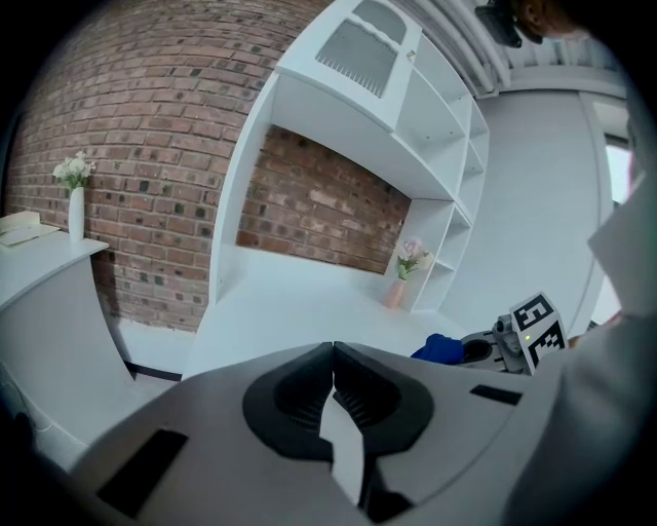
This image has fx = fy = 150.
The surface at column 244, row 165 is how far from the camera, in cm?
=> 28.7 centimeters
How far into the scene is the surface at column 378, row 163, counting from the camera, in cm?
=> 49.0 centimeters
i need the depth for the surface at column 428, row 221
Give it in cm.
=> 60.7 centimeters
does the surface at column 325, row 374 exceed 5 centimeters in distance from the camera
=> Yes
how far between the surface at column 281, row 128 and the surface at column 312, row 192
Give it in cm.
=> 27.3 centimeters
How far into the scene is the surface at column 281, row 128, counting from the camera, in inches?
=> 17.7 inches
